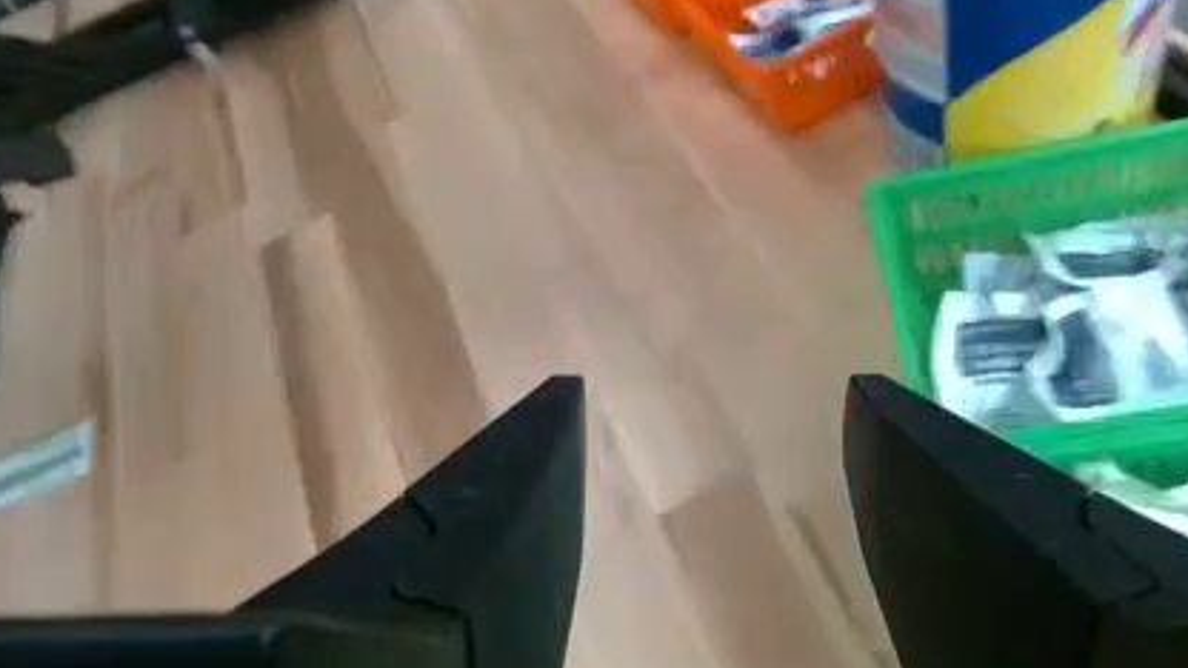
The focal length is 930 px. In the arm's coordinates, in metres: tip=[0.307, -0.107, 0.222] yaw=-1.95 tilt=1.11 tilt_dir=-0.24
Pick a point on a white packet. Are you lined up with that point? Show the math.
White packet: at (986, 326)
Spot straight below the gripper: below the image
Gap right in the image ≈ 0.060 m
Gap up in the image ≈ 0.130 m
Image right, in the arm's axes = (cos(yaw), sin(yaw)) = (cos(-1.95), sin(-1.95)) = (-0.370, -0.929)
Image up, in the arm's axes = (-sin(yaw), cos(yaw)) = (0.929, -0.370)
Move = gap right × image right + gap up × image up = 0.060 × (-0.370, -0.929) + 0.130 × (0.929, -0.370) = (0.099, -0.104) m
Target = tip + move = (0.307, -0.107) + (0.099, -0.104) = (0.406, -0.211) m
Distance to move = √(0.099² + (-0.104)²) = 0.144 m
Lined up (within 0.02 m)? 0.144 ≥ 0.02, so no
